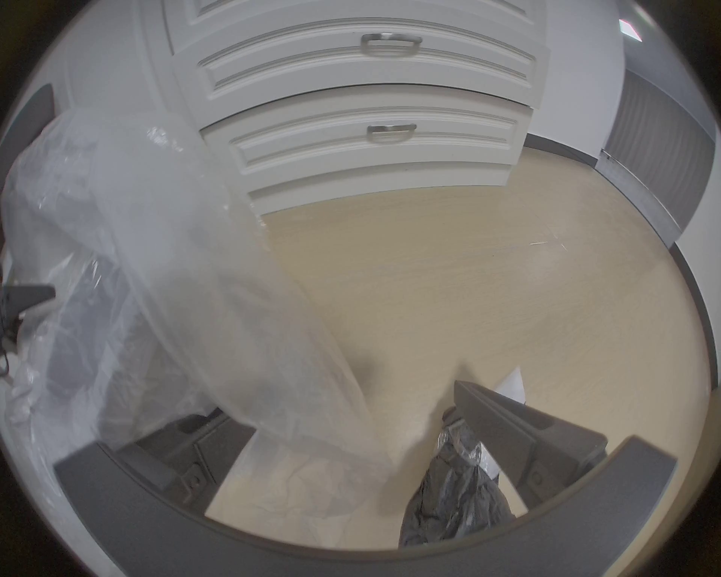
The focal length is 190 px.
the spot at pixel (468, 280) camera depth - 0.31 m
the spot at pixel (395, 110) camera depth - 0.31 m
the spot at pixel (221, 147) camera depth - 0.30 m
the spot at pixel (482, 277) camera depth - 0.32 m
